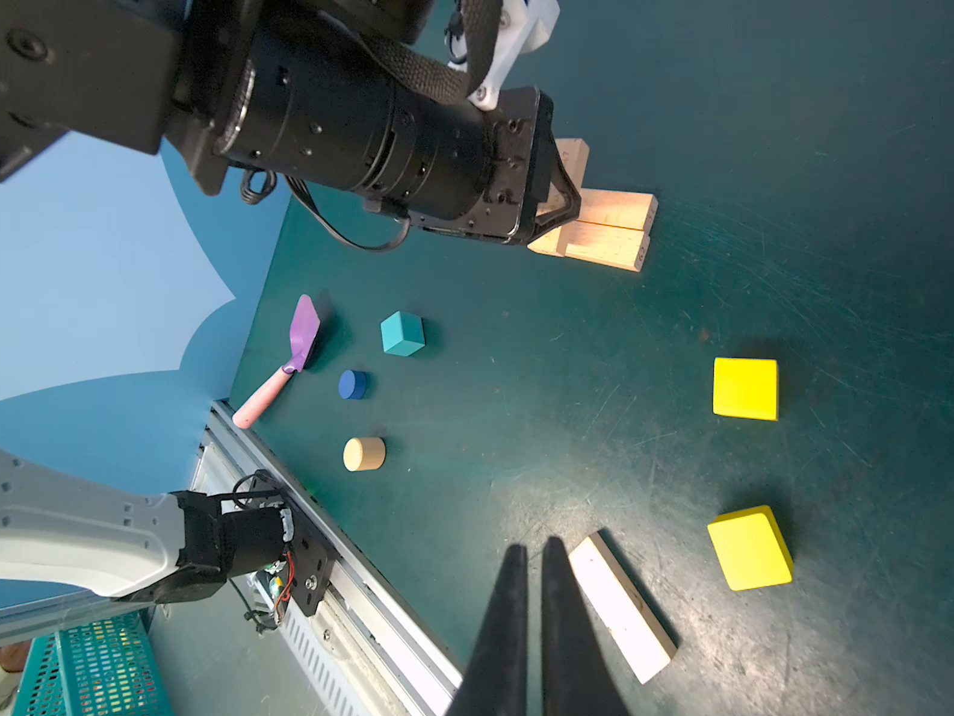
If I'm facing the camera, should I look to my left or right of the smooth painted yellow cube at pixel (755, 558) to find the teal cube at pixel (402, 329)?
right

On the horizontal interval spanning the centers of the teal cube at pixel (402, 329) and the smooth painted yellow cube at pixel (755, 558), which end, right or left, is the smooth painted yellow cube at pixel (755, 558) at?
right

